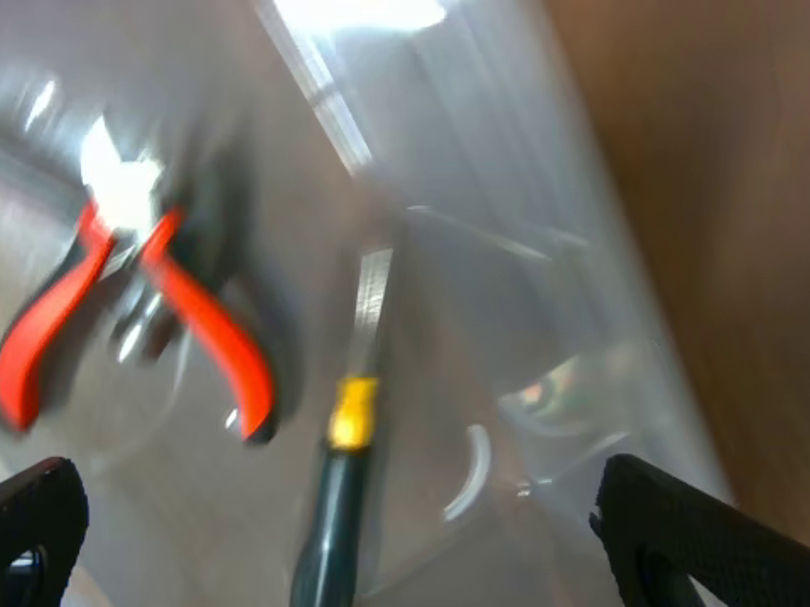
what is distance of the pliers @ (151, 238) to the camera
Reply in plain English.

From where the picture was taken, the pliers @ (151, 238) is about 169mm away.

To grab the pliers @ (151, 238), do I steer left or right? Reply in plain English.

Aligning the TCP with the pliers @ (151, 238) requires a shift to the left.

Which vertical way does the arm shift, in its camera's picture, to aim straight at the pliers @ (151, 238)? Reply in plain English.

From the wrist cam's viewpoint, getting the tool on the pliers @ (151, 238) means going up.

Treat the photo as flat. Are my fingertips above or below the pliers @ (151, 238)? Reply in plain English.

The fingertips appear below the pliers @ (151, 238) in the photo.

